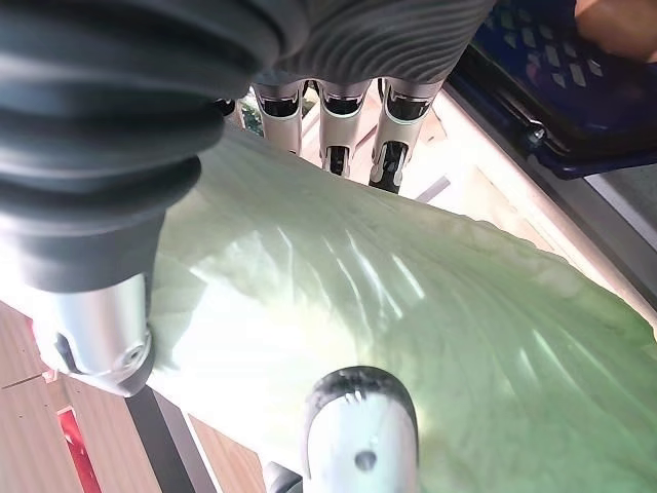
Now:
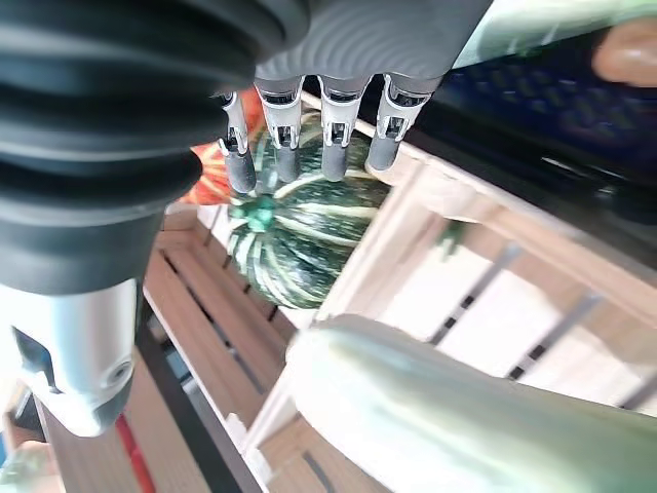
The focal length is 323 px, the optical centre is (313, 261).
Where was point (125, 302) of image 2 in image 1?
on the gripper
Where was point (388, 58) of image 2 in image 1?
moved
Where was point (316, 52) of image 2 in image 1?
moved
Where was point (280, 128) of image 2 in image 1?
moved
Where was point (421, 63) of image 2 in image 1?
moved
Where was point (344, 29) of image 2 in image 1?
moved
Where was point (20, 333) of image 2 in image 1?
on the gripper
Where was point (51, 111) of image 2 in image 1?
on the gripper
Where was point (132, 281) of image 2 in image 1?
on the gripper
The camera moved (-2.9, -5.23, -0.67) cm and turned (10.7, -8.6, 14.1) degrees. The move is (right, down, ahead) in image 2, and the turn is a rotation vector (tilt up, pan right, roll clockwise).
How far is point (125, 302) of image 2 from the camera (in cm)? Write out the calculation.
In image 1: it moves with the camera, so can't triangulate
Estimated depth ≈ 6.6 cm
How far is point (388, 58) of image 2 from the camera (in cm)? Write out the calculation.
In image 1: it moved, so can't triangulate
Estimated depth ≈ 8.1 cm
